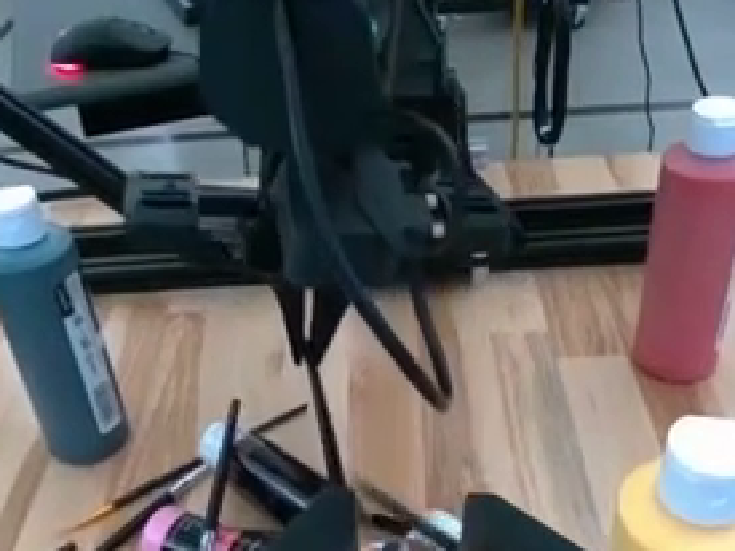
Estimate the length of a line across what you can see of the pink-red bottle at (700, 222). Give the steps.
Physical size ~ 16.5 cm
Opposite edges: (674, 382), (722, 97)
Size in the image = sqrt((722 - 674)**2 + (382 - 97)**2) = 289 px
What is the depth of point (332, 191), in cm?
32.7
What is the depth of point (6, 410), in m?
0.560
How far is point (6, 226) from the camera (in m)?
0.428
